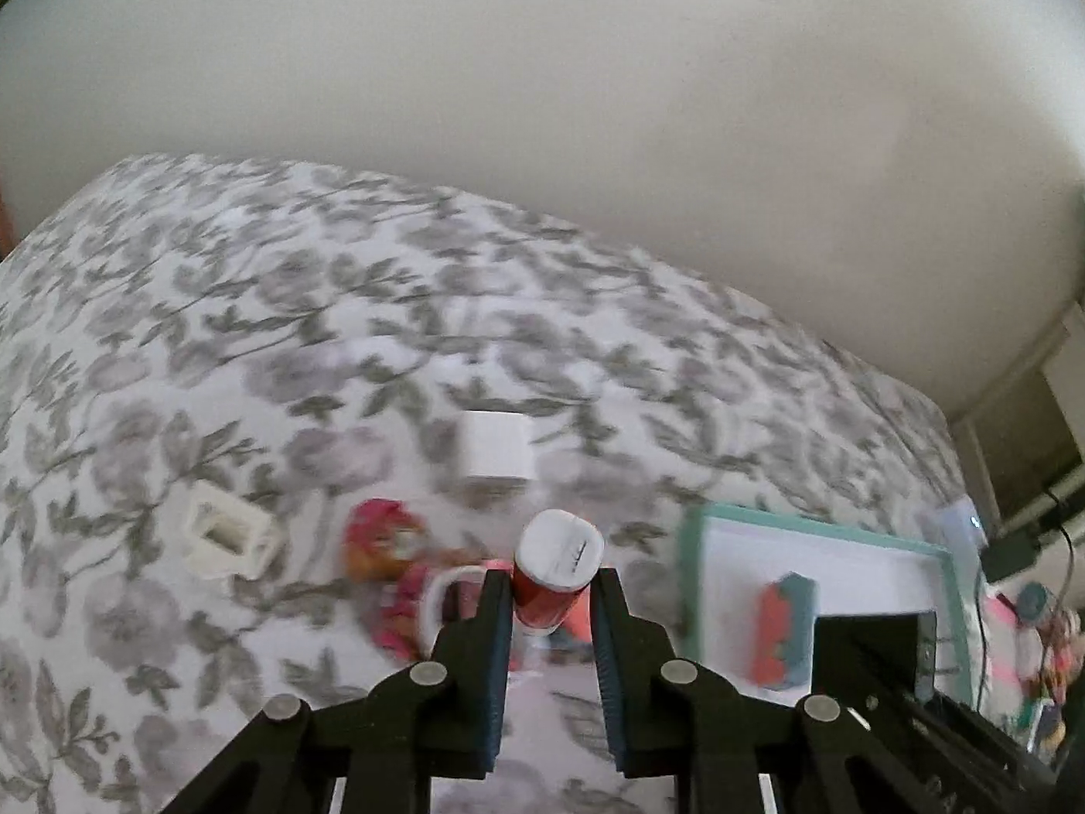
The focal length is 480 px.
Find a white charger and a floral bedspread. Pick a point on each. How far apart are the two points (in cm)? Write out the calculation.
White charger: at (497, 453), depth ≈ 25.8 cm
Floral bedspread: at (160, 393), depth ≈ 24.2 cm
Difference in the image plane ≈ 23.9 cm
Depth difference = 25.8 - 24.2 = 1.6 cm
Total distance = √(difference in the image plane² + depth difference²) = √(23.9² + 1.6²) = 24.0 cm
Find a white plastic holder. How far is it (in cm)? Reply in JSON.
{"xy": [226, 533], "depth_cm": 21.1}
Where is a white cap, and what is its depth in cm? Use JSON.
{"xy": [557, 573], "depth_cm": 10.7}
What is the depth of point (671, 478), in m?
0.308
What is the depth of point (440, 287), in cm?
35.2
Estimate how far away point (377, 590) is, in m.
0.227
